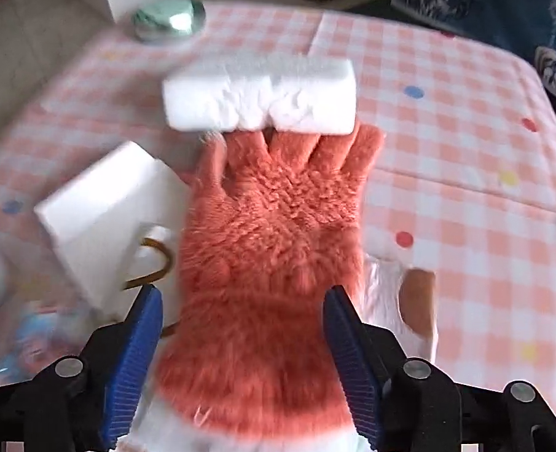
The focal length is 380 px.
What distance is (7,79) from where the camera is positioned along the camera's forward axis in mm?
1060

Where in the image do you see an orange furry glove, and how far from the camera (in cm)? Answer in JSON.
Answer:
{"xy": [274, 263], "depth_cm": 15.6}

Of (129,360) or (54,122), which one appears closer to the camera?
(129,360)

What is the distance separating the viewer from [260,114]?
0.186 metres

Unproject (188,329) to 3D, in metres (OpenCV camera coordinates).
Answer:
(-0.031, 0.037, 0.130)

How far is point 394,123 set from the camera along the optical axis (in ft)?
0.763

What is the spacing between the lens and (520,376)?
142mm

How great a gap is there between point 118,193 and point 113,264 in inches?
1.65

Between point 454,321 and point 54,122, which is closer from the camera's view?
point 454,321

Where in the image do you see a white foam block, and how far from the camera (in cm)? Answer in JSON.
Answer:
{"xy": [258, 97], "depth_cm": 18.0}

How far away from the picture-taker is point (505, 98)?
0.832ft

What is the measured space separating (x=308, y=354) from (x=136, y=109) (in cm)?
20.7

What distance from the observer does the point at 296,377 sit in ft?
0.371

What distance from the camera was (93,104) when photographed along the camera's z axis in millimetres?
250

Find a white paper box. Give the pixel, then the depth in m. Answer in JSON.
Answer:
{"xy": [108, 220], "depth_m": 0.184}

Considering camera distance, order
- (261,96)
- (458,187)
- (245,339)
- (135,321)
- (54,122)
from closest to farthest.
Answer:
(135,321), (245,339), (261,96), (458,187), (54,122)

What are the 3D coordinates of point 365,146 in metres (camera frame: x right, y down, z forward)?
(0.050, -0.044, 0.206)

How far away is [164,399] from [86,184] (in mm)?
121

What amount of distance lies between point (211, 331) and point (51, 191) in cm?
15.0

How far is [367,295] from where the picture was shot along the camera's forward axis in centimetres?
15.7
